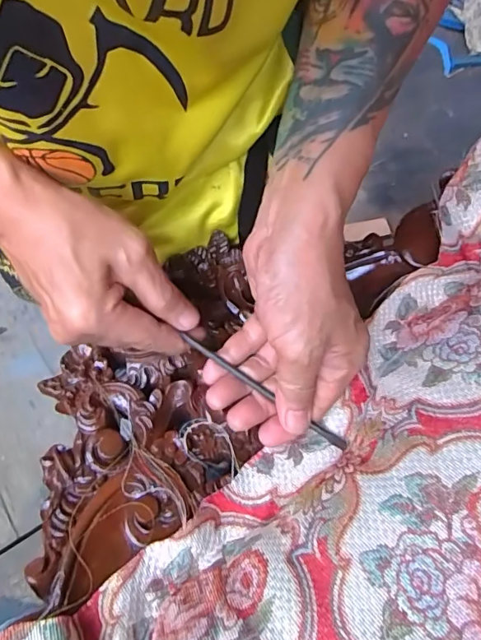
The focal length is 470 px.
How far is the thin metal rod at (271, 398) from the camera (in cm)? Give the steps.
Edge pixels: (180, 335), (346, 447)
Physical size ≈ 13.3 cm
Size in pixels = √((346 - 180)² + (447 - 335)²) = 200 px
Depth = focal length · physical size / size in pixels = 470 · 13.3 / 200 = 31.3 cm
